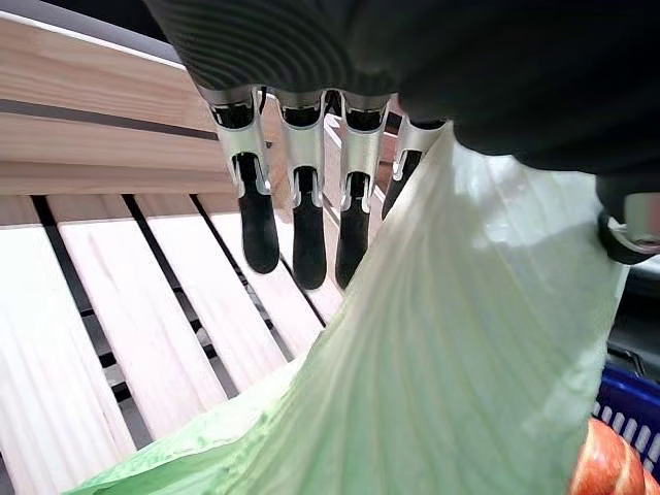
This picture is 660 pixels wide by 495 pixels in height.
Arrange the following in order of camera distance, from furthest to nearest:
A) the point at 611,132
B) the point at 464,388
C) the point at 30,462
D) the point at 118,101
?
the point at 118,101 → the point at 30,462 → the point at 464,388 → the point at 611,132

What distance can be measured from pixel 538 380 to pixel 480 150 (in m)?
0.087

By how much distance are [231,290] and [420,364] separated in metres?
0.365

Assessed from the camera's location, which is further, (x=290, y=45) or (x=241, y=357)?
(x=241, y=357)

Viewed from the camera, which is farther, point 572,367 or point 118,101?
point 118,101

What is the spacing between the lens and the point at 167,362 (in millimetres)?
315

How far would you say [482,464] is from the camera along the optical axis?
0.109m

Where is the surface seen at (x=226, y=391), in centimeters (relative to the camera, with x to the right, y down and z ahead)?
(-11.6, 13.0, 33.6)

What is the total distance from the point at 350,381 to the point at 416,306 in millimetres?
30

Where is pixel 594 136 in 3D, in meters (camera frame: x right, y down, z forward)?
(0.050, -0.025, 0.062)

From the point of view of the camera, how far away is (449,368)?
0.101 metres

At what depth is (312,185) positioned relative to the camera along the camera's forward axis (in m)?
0.132

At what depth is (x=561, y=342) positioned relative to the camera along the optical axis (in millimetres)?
128

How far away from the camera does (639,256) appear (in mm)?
153

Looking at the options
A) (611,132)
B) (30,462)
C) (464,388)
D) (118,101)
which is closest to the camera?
(611,132)

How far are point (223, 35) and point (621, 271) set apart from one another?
205 mm

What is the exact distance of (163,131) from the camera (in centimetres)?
36.6

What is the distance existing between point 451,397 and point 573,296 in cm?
9.1

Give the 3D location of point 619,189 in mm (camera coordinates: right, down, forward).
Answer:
(95, -26, 110)

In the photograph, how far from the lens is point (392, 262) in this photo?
0.102 metres

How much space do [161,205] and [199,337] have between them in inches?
7.53

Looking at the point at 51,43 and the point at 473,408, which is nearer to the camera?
the point at 473,408

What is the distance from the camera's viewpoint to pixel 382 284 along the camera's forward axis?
0.100 meters
